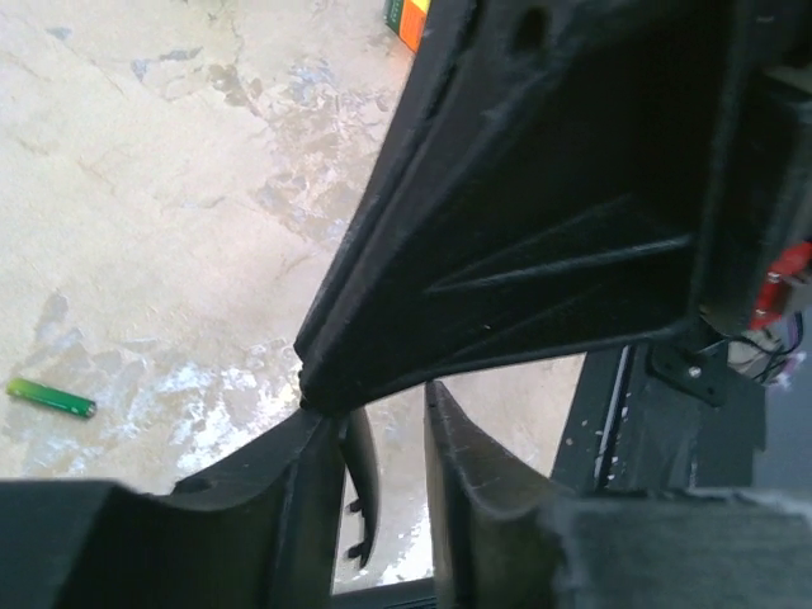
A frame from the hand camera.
Operator: In the direction the gripper is pointing, how far off is the green battery, in cm?
Robot: Approximately 6.6 cm
Operator: so is the green battery left of the tool tip or what
True or false?
Robot: True
